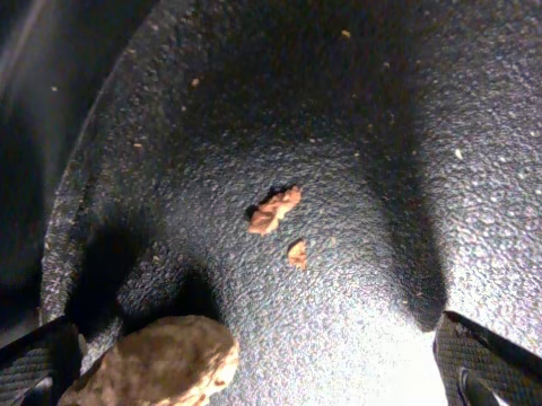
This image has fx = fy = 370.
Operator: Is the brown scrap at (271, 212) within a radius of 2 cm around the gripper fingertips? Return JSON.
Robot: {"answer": false}
